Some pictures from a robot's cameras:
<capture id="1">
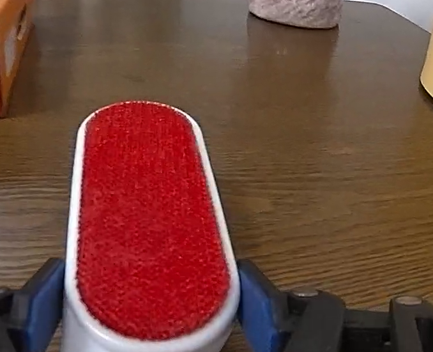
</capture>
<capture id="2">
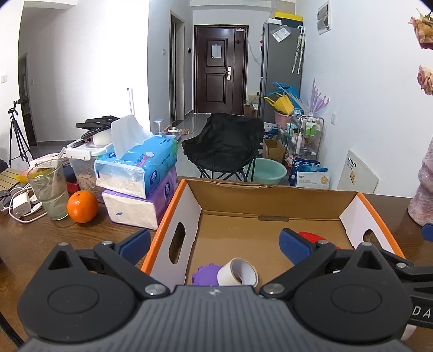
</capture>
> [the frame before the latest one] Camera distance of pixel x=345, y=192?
Approximately 25.5 centimeters.
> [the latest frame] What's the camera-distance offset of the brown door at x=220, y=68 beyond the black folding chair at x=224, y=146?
Approximately 233.7 centimeters.
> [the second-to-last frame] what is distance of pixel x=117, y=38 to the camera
Approximately 42.5 centimeters.
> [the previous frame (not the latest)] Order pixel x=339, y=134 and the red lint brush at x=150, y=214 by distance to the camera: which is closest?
The red lint brush at x=150, y=214.
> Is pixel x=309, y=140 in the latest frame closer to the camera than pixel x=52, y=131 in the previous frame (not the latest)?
No.
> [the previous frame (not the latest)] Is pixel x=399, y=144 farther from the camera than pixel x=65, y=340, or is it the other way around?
Pixel x=399, y=144.
